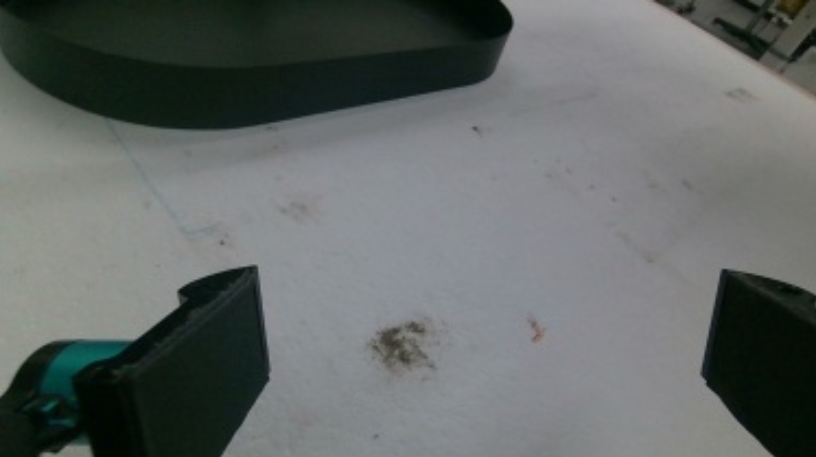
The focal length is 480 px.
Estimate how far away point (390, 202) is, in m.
0.215
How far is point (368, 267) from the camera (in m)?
0.186
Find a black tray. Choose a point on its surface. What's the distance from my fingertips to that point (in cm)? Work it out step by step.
Where the fingertips would meet: pixel (478, 294), depth ≈ 11.4 cm
Black tray: pixel (246, 53), depth ≈ 26.1 cm
Ahead = object depth - fingertip depth = 26.1 - 11.4 = 14.7 cm
Right of the fingertips ≈ -11.5 cm
Down from the fingertips ≈ -12.3 cm
Distance = √(ahead² + right² + down²) = √(14.7² + (-11.5)² + (-12.3)²) = 22.4 cm
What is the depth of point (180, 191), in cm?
18.4
